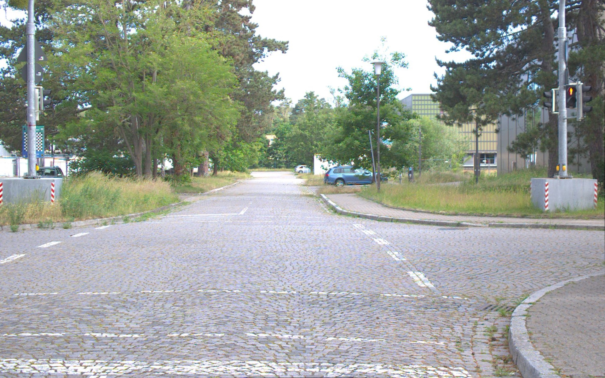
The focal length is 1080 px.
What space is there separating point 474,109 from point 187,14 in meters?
27.4

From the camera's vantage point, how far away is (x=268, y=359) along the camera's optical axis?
856 centimetres

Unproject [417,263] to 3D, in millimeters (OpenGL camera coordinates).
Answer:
(1742, -1165, -16137)

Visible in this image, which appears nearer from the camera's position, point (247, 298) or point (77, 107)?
point (247, 298)

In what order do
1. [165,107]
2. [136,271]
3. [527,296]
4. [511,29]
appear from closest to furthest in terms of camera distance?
1. [527,296]
2. [136,271]
3. [511,29]
4. [165,107]

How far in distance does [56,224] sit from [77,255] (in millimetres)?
8256

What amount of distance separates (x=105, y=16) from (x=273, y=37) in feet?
40.1

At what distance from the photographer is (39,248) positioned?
1893cm

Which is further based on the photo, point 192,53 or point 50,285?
point 192,53

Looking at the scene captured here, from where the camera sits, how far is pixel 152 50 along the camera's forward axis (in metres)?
58.8

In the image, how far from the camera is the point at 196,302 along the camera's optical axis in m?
11.8

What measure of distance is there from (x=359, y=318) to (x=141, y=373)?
3.26m

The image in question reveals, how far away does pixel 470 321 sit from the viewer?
10.9 m

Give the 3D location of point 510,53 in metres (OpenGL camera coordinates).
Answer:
(8.28, 5.15, -42.46)

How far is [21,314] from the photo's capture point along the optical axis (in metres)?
11.0

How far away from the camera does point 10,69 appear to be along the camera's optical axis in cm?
6735

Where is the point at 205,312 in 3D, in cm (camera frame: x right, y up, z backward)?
(-96, -128, -1093)

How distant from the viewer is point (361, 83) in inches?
2161

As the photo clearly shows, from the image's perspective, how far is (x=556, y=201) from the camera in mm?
28599

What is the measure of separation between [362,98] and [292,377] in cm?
4850

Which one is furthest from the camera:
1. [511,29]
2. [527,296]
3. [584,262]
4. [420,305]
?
[511,29]

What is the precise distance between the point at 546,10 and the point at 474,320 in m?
31.9

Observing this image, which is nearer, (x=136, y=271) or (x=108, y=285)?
(x=108, y=285)
